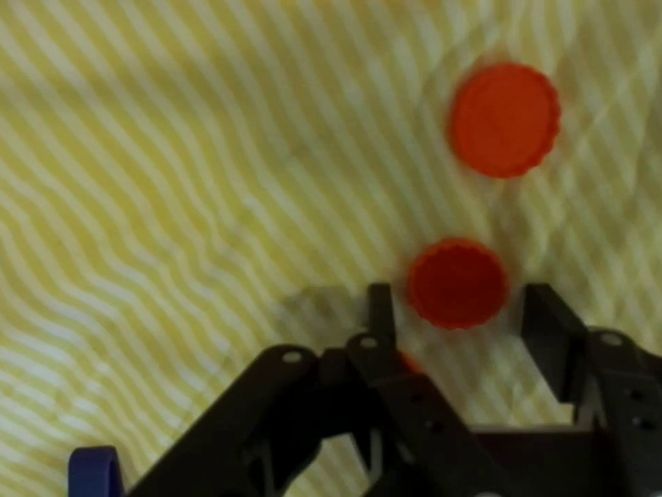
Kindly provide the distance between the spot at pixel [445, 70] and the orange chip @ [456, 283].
6.0 cm
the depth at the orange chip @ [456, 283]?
14.8 cm
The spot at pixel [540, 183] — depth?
14.1 cm
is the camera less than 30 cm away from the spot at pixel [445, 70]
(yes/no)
yes
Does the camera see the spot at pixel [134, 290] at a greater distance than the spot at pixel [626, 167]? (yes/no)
yes
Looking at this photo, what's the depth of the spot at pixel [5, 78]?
14.3 cm
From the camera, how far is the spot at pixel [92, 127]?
14.5 cm
